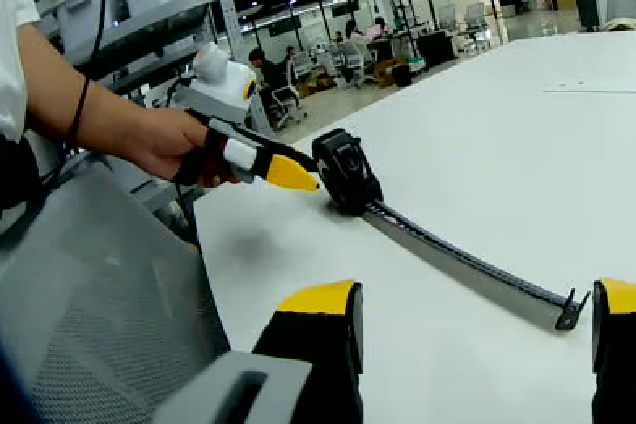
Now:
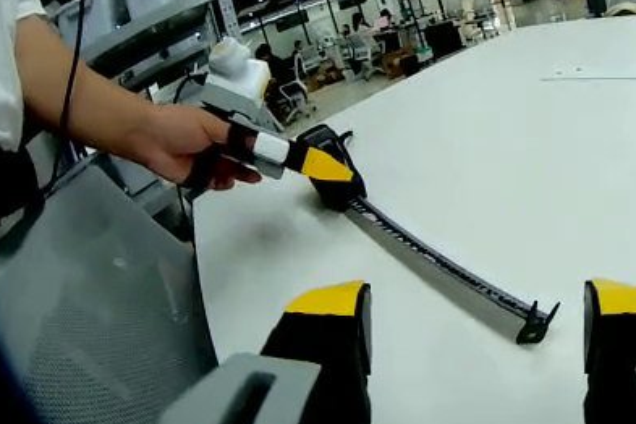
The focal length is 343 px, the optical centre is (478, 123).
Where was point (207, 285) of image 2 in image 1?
[217, 284]
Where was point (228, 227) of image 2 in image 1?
[237, 226]
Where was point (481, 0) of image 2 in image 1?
[474, 12]
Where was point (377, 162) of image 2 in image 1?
[389, 168]
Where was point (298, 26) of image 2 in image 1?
[291, 32]
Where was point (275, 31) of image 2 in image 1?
[268, 36]
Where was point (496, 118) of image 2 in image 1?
[504, 128]
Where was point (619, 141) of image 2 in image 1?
[626, 150]
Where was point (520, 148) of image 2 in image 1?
[532, 156]
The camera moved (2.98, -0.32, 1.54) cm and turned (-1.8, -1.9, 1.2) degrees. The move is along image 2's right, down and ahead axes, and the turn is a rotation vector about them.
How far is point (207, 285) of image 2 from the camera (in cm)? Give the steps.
In image 1: (217, 284)
Lens distortion: too large to triangulate
Depth ~ 24.5 cm
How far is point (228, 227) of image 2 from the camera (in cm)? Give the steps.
In image 1: (237, 226)
Lens distortion: too large to triangulate
Depth ~ 35.9 cm
